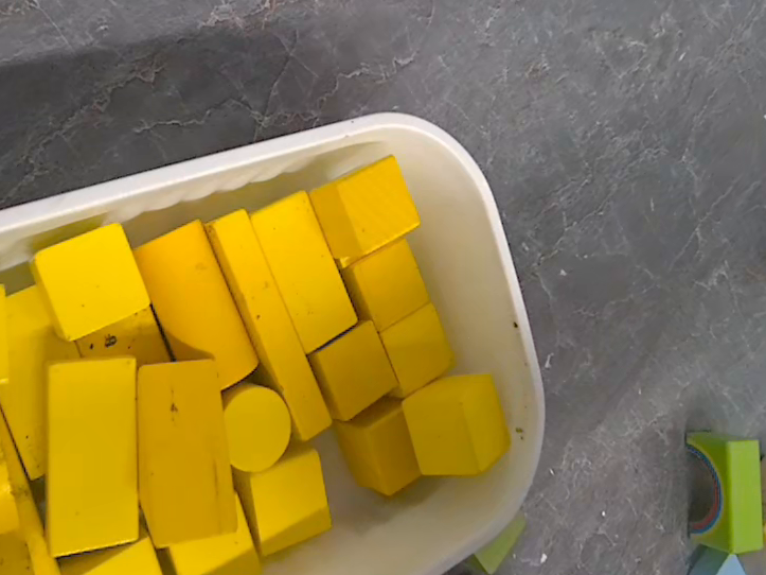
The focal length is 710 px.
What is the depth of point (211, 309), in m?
0.275
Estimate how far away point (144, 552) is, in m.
0.252
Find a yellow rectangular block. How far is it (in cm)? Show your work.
Pixel: (91, 388)
Endpoints: (48, 457), (136, 456)
Size in the image = √((136 - 48)² + (457 - 456)²) = 88 px
Physical size ≈ 2.9 cm
Depth = focal length × physical size / size in the image = 710 × 2.9 / 88 = 23.4 cm
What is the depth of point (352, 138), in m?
0.269
